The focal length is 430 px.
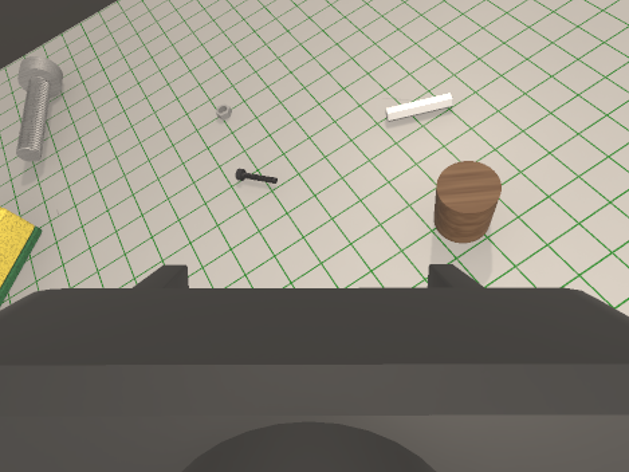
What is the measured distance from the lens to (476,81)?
27.1 centimetres

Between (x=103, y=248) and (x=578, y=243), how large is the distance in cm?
27.7

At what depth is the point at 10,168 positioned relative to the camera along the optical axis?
328 mm

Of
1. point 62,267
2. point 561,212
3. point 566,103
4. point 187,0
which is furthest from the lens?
point 187,0

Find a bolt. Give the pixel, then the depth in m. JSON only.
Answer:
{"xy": [251, 176], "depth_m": 0.269}

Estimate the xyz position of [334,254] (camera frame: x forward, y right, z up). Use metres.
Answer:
(0.240, 0.011, -0.010)

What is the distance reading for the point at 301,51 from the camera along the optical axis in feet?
1.037

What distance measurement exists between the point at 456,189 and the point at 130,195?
21.3 centimetres

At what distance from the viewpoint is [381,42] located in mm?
303

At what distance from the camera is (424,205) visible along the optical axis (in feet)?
0.792

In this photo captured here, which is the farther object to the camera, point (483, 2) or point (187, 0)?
point (187, 0)

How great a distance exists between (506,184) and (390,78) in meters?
0.107

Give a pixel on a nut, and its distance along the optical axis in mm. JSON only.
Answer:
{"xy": [224, 109], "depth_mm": 305}

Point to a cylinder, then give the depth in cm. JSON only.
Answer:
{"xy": [466, 201], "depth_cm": 20.1}

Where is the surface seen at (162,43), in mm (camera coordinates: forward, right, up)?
(355, -128, 163)

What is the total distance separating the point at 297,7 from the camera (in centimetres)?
33.9

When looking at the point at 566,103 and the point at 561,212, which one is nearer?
the point at 561,212

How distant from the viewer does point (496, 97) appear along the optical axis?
0.862ft

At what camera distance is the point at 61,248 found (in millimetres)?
283
